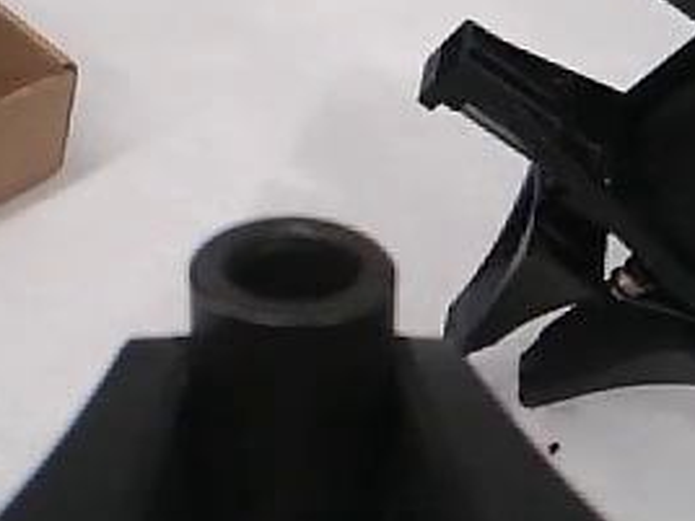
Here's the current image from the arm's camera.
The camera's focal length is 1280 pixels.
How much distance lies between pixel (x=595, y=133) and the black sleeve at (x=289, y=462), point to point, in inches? 8.7 inches
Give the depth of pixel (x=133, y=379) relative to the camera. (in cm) 10.6 centimeters
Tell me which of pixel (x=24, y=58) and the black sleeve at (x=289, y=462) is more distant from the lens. Pixel (x=24, y=58)
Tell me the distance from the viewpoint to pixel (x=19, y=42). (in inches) 17.2 inches
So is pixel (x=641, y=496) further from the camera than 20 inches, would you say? No
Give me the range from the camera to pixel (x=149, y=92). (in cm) 50.4 centimeters
